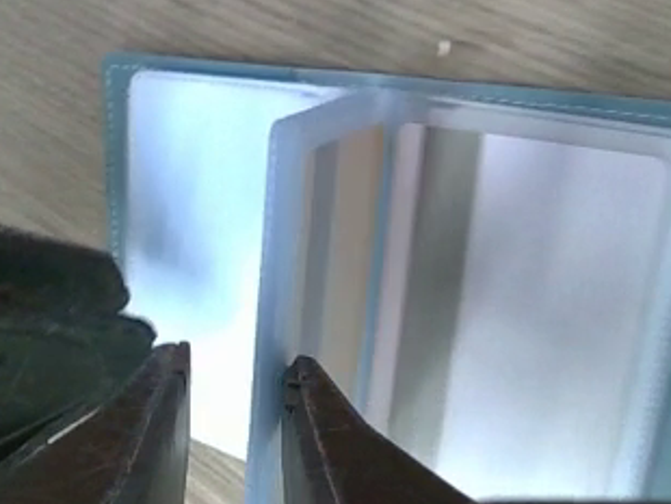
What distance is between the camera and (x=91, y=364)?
17.4 cm

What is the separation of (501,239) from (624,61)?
0.041 meters

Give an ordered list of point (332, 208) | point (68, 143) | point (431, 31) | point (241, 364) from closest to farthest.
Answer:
point (332, 208), point (431, 31), point (241, 364), point (68, 143)

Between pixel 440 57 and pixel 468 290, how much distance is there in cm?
5.0

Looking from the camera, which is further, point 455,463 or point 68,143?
point 68,143

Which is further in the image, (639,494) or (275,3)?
(275,3)

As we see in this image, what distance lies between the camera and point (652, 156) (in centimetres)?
16.1

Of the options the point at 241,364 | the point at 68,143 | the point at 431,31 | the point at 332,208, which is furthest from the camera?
the point at 68,143

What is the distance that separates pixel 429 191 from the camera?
18.3 centimetres

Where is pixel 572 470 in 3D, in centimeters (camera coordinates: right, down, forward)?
(4.8, 4.5, 17.9)

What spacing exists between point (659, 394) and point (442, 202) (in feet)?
0.185

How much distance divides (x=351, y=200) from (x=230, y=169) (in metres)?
0.050

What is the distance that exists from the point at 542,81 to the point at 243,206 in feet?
0.250

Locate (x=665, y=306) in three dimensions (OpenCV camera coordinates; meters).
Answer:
(0.061, 0.010, 0.163)

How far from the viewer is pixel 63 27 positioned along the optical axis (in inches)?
9.39

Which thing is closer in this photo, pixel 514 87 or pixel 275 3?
pixel 514 87

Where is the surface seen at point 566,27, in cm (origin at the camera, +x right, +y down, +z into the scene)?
(4.4, -4.4, 17.0)

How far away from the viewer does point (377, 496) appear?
0.273ft

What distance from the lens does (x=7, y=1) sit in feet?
0.815

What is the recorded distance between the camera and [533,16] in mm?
173

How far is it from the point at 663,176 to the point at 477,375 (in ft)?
0.183

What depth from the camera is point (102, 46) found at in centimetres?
23.2

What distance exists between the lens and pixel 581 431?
17.6 centimetres
